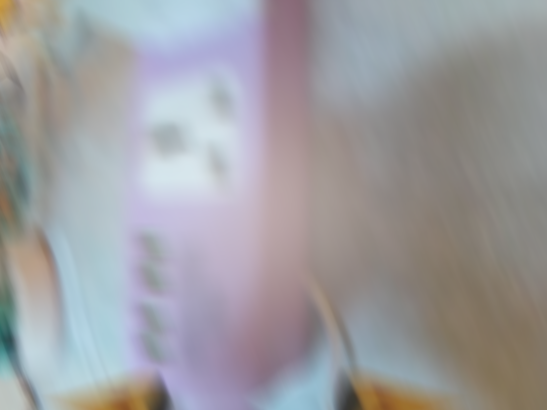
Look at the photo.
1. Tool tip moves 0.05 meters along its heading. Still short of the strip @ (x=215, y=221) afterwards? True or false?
False
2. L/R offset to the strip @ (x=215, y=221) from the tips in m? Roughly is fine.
left 0.01
